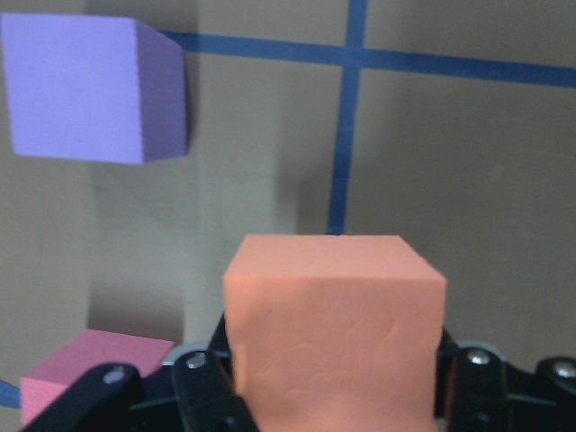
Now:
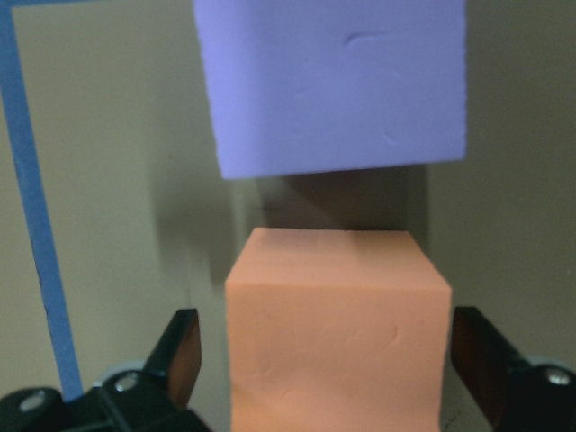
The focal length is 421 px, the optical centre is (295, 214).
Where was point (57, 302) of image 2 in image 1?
out of view
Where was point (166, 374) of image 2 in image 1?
on the gripper
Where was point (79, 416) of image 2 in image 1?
on the gripper
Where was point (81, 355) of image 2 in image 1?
out of view
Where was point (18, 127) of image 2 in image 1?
out of view
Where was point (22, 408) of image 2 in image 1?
on the gripper
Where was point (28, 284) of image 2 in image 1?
out of view
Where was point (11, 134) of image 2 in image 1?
out of view
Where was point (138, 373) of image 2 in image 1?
on the gripper
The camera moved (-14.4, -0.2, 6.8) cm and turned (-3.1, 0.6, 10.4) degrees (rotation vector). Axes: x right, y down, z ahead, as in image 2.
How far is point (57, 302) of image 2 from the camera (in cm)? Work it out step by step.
Same point in image 1: out of view, so can't triangulate
Depth ≈ 19.8 cm
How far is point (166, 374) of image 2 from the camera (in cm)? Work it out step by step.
Same point in image 1: it moves with the camera, so can't triangulate
Depth ≈ 11.0 cm
